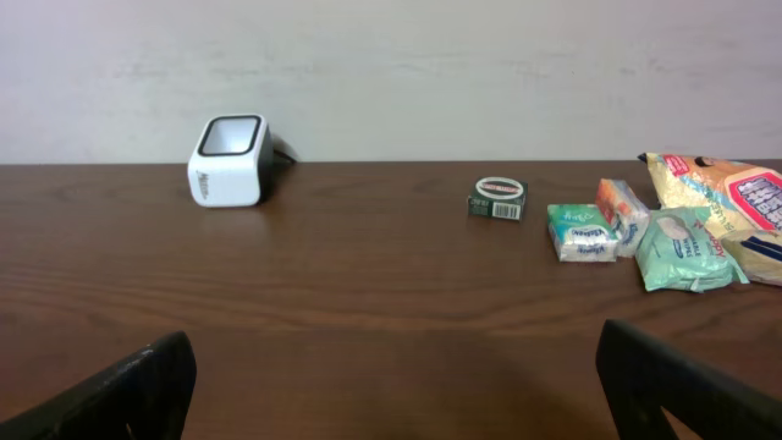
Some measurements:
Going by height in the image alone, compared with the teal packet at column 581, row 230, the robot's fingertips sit lower.
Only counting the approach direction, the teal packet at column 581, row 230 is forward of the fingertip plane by 278 millimeters.
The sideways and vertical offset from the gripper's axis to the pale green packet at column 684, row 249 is 263 millimeters to the right and 100 millimeters down.
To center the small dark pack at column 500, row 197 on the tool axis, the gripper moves 127 millimeters to the right and 96 millimeters down.
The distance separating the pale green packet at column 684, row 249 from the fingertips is 368 millimeters.
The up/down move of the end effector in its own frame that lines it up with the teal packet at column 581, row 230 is 101 millimeters down.
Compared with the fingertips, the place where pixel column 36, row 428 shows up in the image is lower.
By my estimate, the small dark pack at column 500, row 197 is 456 millimeters from the camera.
